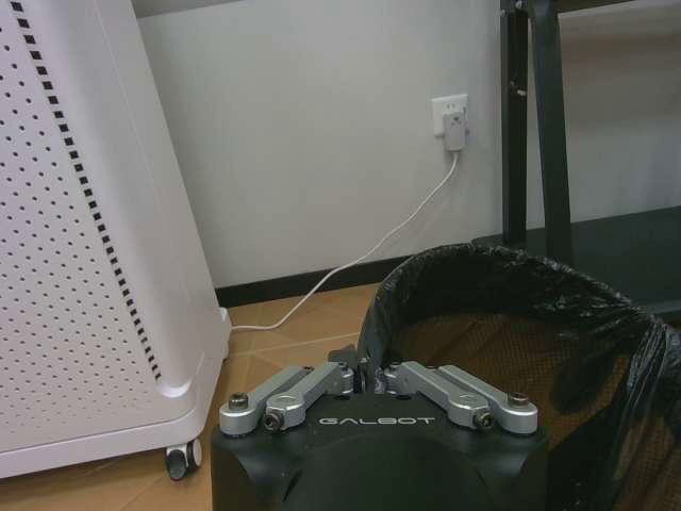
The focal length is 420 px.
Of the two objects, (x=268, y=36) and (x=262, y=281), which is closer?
(x=268, y=36)

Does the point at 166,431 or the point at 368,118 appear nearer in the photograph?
the point at 166,431

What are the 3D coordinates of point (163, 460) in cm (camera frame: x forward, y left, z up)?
(65.2, 28.1, -30.7)

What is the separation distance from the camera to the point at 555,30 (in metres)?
0.70

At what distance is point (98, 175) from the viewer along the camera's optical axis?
1.540 feet

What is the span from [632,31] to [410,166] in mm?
583

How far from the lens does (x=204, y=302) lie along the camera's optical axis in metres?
0.74

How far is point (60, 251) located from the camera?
483mm

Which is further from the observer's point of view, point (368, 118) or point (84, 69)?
point (368, 118)

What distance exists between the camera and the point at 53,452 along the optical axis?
1.907 ft

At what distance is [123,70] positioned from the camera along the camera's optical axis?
555 millimetres

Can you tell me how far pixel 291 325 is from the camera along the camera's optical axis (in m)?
0.99

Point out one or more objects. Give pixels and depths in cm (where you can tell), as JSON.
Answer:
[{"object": "bin", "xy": [512, 352]}, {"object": "wall socket", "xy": [439, 112], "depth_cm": 97.4}]

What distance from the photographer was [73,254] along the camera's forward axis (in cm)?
48.5

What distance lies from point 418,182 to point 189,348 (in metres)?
0.68

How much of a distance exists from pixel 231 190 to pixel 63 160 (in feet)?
1.88

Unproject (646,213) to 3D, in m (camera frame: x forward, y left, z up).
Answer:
(1.063, -0.779, 0.132)

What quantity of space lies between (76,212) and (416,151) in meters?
0.76
